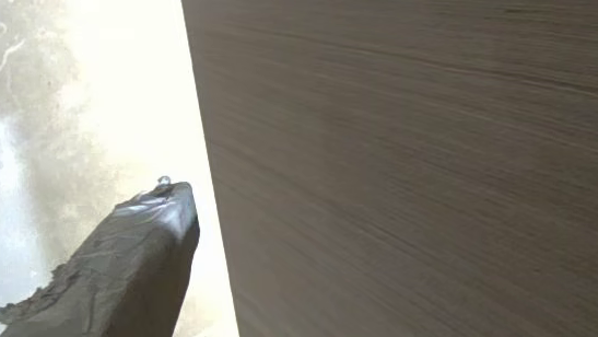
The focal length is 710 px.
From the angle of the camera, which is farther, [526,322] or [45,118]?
[45,118]

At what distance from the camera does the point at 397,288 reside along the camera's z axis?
0.22 meters

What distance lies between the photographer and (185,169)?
0.60 meters

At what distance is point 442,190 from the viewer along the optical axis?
18.6 centimetres

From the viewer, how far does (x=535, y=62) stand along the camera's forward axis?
0.485 feet

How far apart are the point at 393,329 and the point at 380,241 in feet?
0.10

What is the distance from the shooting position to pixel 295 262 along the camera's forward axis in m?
0.28

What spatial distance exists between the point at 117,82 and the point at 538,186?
17.81 inches

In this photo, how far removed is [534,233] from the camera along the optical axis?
0.16m

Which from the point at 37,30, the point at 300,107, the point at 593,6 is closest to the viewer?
the point at 593,6

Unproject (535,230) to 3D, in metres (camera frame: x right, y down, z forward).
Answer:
(0.055, 0.014, 0.157)

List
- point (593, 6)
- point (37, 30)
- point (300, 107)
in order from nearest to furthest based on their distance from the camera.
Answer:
point (593, 6) → point (300, 107) → point (37, 30)

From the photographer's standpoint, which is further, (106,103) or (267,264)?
(106,103)

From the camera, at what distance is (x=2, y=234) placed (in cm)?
54.4

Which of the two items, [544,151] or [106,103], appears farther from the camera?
[106,103]

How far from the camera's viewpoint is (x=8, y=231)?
1.788 feet

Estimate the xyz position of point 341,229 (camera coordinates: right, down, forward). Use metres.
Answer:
(0.015, 0.021, 0.240)

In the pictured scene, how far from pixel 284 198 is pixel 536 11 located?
15.1 cm

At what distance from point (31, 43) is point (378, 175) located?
0.39 metres

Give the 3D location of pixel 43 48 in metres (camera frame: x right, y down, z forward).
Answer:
(-0.173, -0.080, 0.533)

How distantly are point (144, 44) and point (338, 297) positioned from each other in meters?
0.36

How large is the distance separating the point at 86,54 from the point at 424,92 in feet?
1.34

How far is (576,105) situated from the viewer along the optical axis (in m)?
0.14
